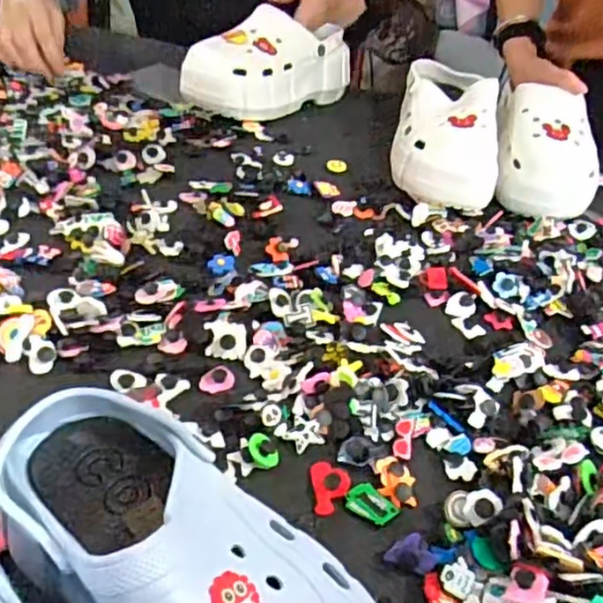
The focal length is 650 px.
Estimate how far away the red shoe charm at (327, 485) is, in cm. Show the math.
Endpoints: (325, 460), (325, 517)
Actual span ≈ 3.6 cm
Apparent span = 517 - 460 = 57 px
Depth = focal length · actual span / apparent span = 650 · 3.6 / 57 = 41.1 cm
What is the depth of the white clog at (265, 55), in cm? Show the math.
Endpoints: (180, 68), (351, 69)
Actual span ≈ 22.2 cm
Apparent span = √((351 - 180)² + (69 - 68)²) = 171 px
Depth = focal length · actual span / apparent span = 650 · 22.2 / 171 = 84.4 cm
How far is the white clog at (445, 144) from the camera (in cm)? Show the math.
Endpoints: (440, 63), (440, 206)
Actual span ≈ 16.8 cm
Apparent span = 206 - 63 = 143 px
Depth = focal length · actual span / apparent span = 650 · 16.8 / 143 = 76.4 cm
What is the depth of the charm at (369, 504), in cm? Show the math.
Endpoints: (350, 488), (389, 522)
Actual span ≈ 3.2 cm
Apparent span = √((389 - 350)² + (522 - 488)²) = 52 px
Depth = focal length · actual span / apparent span = 650 · 3.2 / 52 = 40.0 cm
